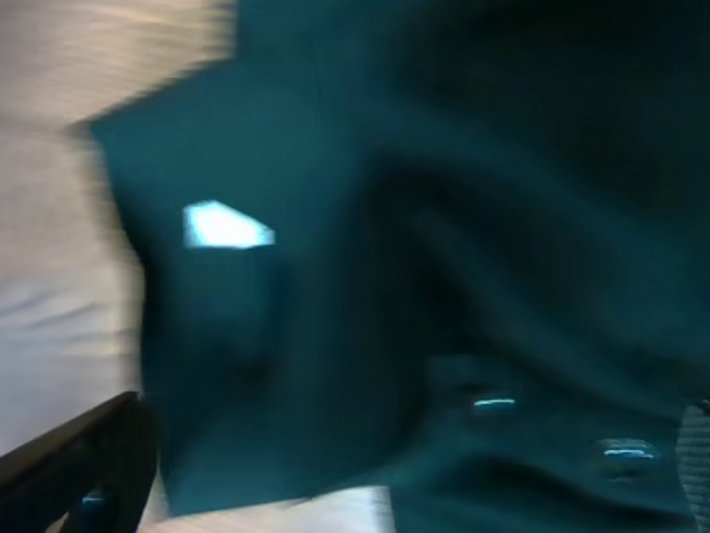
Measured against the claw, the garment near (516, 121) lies right.
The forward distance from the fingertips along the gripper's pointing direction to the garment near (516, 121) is 11 centimetres.
